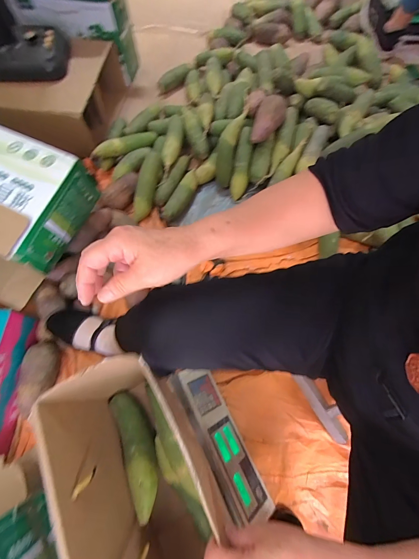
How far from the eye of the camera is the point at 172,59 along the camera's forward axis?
1212mm

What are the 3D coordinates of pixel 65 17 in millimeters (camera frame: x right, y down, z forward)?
(-491, -897, 930)

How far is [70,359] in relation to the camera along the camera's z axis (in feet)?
2.353

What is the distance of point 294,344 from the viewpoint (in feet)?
1.242

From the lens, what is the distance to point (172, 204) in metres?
0.850

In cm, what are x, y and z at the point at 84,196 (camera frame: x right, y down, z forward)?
(-30.6, -20.3, 66.7)

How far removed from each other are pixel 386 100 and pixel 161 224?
90.8 cm

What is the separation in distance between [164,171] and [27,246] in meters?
0.476

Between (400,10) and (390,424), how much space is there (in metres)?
1.457

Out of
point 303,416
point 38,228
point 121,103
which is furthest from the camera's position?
point 121,103

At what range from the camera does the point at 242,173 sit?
33.56 inches

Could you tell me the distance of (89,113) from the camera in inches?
35.94

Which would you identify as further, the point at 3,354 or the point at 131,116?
the point at 131,116

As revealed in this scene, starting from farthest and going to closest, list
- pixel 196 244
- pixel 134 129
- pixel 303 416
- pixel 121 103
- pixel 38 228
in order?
pixel 121 103 > pixel 134 129 > pixel 303 416 > pixel 38 228 > pixel 196 244

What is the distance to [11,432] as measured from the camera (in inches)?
24.66

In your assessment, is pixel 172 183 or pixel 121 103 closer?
pixel 172 183

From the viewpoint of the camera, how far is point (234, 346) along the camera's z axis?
347mm

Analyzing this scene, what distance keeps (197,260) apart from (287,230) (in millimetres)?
116

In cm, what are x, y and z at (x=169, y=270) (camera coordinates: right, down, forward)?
(-3.9, -0.8, 26.0)

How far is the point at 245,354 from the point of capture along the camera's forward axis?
0.350 metres

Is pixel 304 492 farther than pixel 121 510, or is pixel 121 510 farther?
pixel 304 492

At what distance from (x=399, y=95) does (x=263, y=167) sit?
1.864ft

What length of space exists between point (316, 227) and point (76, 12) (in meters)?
1.159
